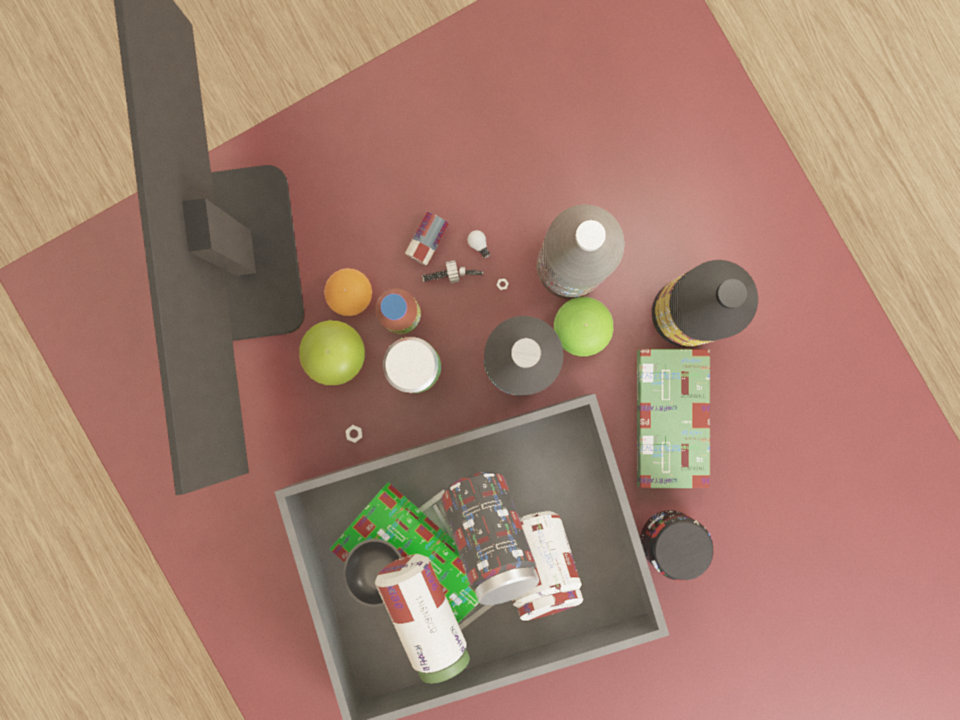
How far does the camera sit from the point at [301, 532] in centimetres?
Answer: Roughly 156 centimetres from the viewpoint.
Which of these is closer to the viewer: the bolt at [446, 273] or the bottle at [523, 355]?
Answer: the bottle
Compared to the point at [165, 276], how much farther from the lens is the point at [400, 515] in centimetres?
Answer: I'd say 29 centimetres.
